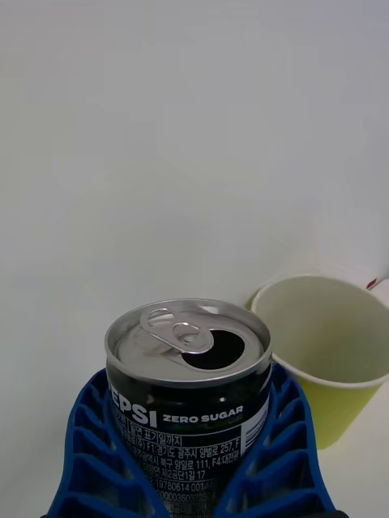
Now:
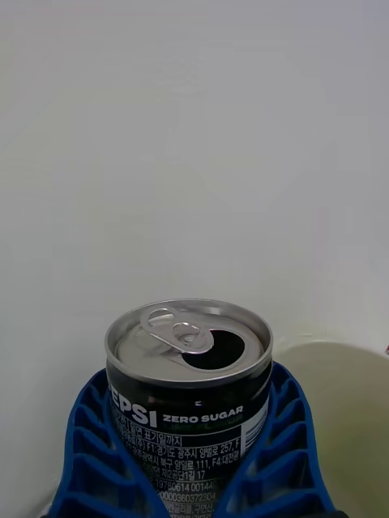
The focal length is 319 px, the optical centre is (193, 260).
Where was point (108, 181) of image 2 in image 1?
[166, 168]
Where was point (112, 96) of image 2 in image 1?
[169, 114]
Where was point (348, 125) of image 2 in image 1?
[332, 109]
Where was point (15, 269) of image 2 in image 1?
[116, 225]
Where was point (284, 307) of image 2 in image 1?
[279, 250]
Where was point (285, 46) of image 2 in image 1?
[284, 59]
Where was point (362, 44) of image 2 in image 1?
[345, 45]
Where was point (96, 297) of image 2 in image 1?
[158, 241]
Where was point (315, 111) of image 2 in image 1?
[306, 102]
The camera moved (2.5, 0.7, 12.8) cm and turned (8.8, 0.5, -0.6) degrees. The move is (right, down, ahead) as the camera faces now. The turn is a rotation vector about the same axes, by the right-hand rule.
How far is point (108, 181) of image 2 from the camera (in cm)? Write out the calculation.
In image 1: (166, 168)
Lens distortion: small
With the camera's turn undone = (166, 168) rotated by (-8.8, -0.5, 0.6) degrees = (165, 219)
Parallax in x = 165 - 108 = 57 px
Pixels from centre = 165 - 193 = -28 px
Depth = (focal length × move right - pixels from centre × move ahead) / parallax = (319 × 2.5 - (-28) × 12.8) / 57 = (797.5 - (-358.4)) / 57 = 1155.9 / 57 = 20.3 cm
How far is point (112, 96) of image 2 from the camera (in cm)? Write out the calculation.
In image 1: (169, 114)
Lens distortion: small
With the camera's turn undone = (169, 114) rotated by (-8.8, -0.5, 0.6) degrees = (169, 169)
Parallax in y = 169 - 96 = 73 px
Pixels from centre = 169 - 260 = -91 px
Depth = (focal length × move down - pixels from centre × move ahead) / parallax = (319 × 0.7 - (-91) × 12.8) / 73 = (223.3 - (-1164.8)) / 73 = 1388.1 / 73 = 19.0 cm
